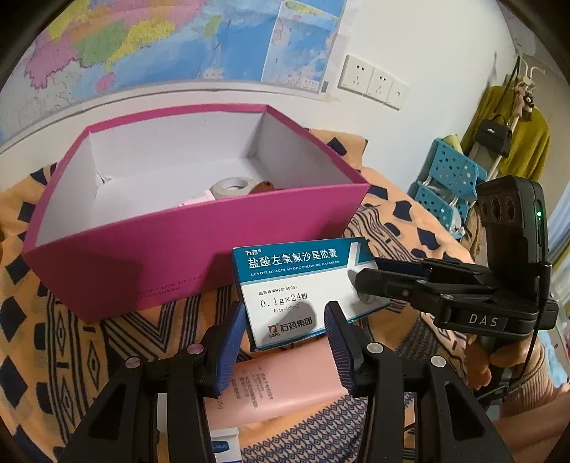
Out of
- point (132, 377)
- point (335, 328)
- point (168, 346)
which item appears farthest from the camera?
point (168, 346)

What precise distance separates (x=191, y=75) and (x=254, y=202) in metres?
0.301

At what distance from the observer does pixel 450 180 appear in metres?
0.661

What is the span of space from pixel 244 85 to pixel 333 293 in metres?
0.368

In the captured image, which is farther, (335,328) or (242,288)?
(242,288)

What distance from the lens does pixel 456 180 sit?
638 millimetres

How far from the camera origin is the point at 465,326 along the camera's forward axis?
9.1 cm

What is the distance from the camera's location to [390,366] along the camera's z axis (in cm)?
6.5

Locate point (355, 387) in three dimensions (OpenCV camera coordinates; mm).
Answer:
(24, 48, 63)

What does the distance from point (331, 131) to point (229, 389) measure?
0.495 meters

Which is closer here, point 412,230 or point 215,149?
point 215,149

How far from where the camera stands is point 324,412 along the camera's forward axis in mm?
142

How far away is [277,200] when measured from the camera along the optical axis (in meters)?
0.148

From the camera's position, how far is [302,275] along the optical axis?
145 mm

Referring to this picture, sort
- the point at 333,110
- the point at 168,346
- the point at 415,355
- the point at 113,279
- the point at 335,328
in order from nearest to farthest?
the point at 335,328 < the point at 113,279 < the point at 168,346 < the point at 415,355 < the point at 333,110

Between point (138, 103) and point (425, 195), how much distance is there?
990mm

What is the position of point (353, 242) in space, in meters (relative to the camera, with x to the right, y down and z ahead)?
(0.055, -0.007, 0.174)

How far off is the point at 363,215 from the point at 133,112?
411 millimetres

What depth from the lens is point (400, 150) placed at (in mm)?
611

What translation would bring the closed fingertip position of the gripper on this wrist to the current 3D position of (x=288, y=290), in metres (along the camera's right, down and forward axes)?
(0.002, -0.010, 0.006)

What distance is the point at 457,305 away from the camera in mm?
93

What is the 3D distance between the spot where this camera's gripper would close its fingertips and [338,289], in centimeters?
4.2

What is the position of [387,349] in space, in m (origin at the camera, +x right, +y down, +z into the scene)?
(0.040, 0.039, 0.074)

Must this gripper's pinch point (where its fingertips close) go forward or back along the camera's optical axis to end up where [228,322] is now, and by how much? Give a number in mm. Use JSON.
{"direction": "back", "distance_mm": 34}

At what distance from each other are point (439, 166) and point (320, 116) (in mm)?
614

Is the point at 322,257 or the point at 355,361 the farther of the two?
the point at 322,257

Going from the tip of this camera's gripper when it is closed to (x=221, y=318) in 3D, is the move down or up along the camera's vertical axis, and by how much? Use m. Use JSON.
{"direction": "down", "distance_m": 0.025}
